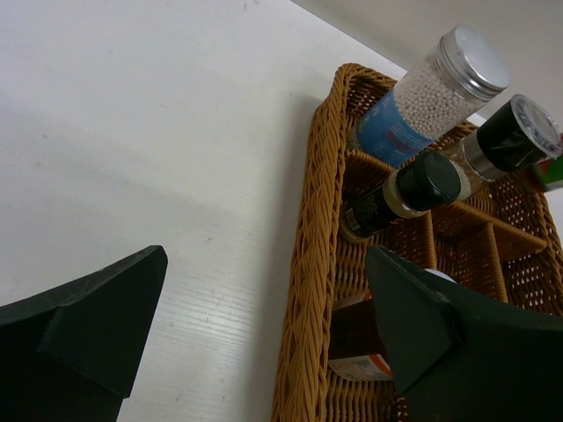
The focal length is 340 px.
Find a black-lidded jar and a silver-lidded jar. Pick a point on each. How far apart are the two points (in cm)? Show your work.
Black-lidded jar: pixel (427, 184), depth: about 23.2 cm
Silver-lidded jar: pixel (462, 74), depth: about 23.5 cm
Difference across the image: about 8.1 cm
Depth difference = 23.5 - 23.2 = 0.3 cm
Total distance = sqrt(difference across the image^2 + depth difference^2) = sqrt(8.1^2 + 0.3^2) = 8.1 cm
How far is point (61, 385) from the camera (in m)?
0.080
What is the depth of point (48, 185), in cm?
23.4
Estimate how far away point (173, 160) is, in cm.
28.4
